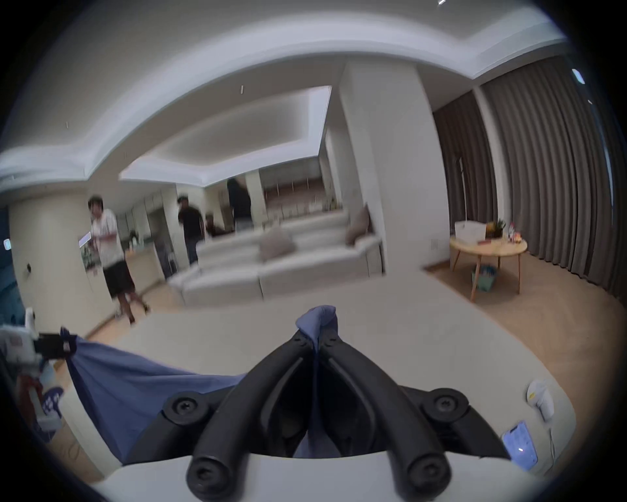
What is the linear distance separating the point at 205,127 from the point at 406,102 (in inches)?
121.69

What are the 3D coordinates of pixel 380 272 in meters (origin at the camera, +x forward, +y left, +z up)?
(1.893, -0.713, -0.222)

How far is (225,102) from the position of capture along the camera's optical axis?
1.572 meters

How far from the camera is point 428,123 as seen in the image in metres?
1.391

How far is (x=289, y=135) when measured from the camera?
12.957 feet

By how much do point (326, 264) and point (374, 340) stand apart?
1333mm

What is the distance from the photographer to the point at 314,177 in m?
5.479

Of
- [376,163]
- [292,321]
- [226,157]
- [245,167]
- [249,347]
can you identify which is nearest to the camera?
[249,347]

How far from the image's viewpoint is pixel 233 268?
2.418 meters

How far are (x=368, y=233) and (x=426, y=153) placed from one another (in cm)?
108.8

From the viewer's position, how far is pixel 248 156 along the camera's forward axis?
187.78 inches

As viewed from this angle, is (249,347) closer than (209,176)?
Yes

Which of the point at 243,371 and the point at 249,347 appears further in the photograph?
the point at 249,347

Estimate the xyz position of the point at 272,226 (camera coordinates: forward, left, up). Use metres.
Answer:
(2.396, 0.536, 0.323)

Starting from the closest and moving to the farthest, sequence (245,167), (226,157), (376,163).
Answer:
(376,163), (226,157), (245,167)

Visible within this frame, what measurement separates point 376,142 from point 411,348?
166.8cm

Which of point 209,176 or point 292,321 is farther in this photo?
point 209,176

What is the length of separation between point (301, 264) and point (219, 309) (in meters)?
1.044

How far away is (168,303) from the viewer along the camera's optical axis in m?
2.415

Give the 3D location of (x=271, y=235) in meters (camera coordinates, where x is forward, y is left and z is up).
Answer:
(2.313, 0.533, 0.195)

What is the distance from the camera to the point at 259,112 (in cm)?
255.0

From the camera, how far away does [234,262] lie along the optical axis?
2.442 metres

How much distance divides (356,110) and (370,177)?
732mm
